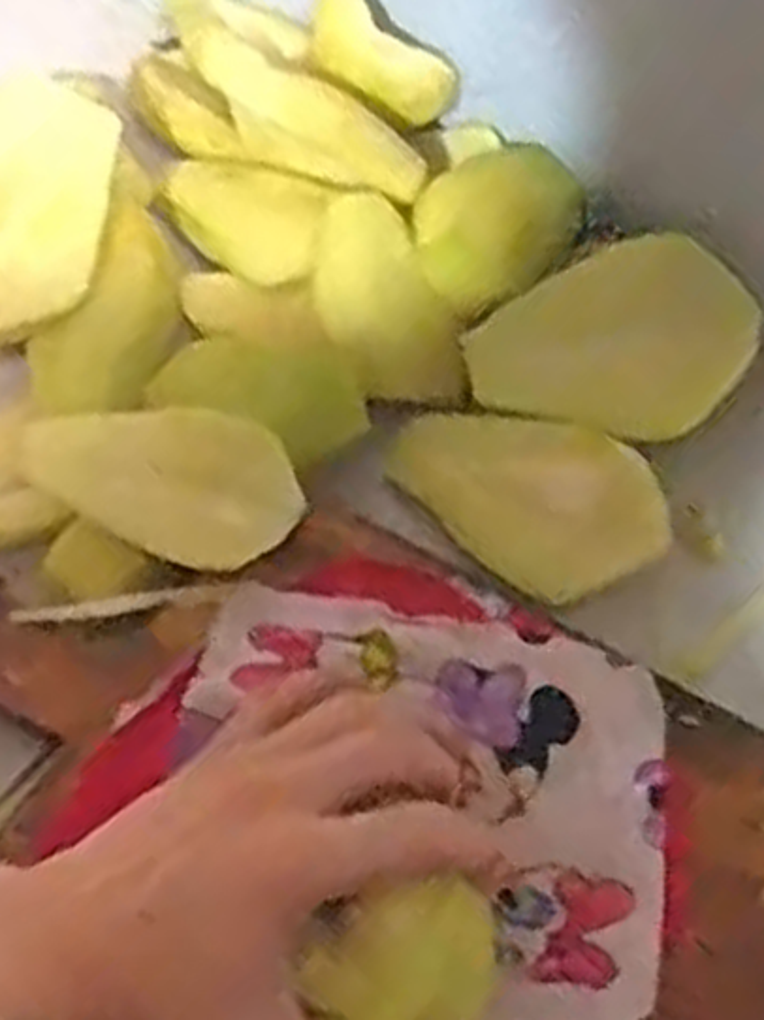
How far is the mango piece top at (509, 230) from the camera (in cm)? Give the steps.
Endpoints: (423, 276), (581, 185)
Real size ≈ 7.6 cm
Size in pixels = sqrt((581 - 423)^2 + (276 - 185)^2) = 182 px
Focal length ≈ 1480 px
Distance = focal length * real size / size in pixels = 1480 * 7.6 / 182 = 61.8 cm
